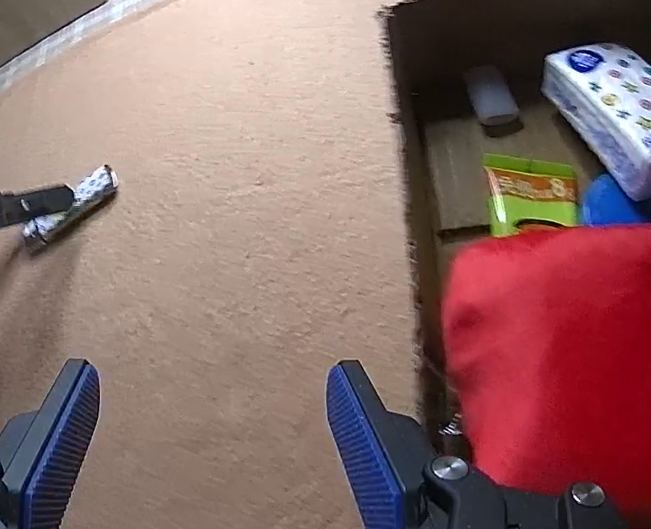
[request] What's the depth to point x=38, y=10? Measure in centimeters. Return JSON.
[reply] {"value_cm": 37}
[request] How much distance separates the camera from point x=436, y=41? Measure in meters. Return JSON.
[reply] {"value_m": 0.21}
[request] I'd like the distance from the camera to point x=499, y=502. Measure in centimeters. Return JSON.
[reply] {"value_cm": 7}
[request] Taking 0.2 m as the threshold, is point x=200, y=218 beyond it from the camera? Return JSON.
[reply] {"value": true}
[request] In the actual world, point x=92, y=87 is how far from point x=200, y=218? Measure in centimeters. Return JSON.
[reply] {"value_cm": 18}
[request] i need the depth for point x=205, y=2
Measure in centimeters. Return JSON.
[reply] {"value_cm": 33}
